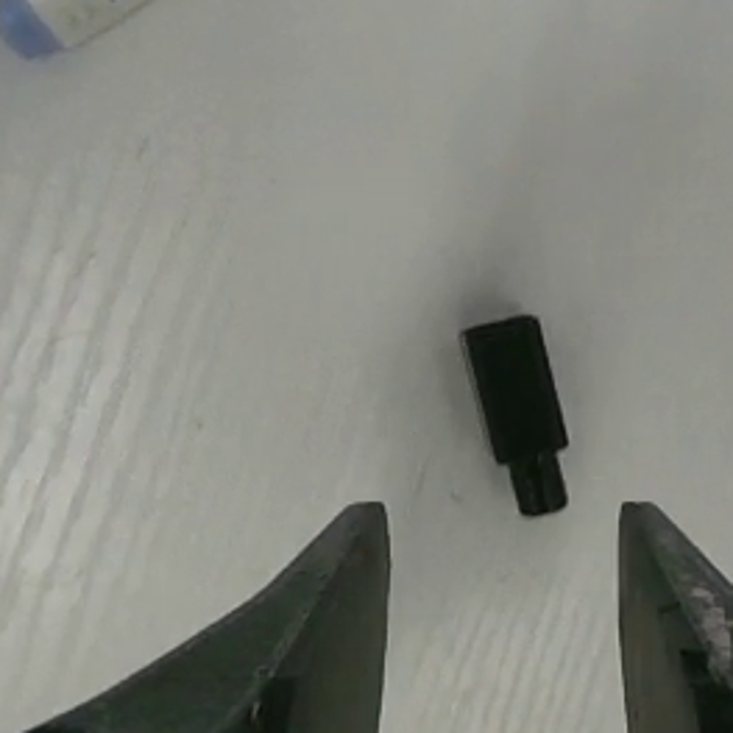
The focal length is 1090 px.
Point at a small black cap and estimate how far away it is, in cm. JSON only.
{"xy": [508, 355], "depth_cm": 17.9}
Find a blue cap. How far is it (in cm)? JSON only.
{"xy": [12, 15], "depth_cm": 16.1}
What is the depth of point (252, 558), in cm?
18.7
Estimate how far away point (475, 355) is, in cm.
17.9
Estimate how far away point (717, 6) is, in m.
0.189
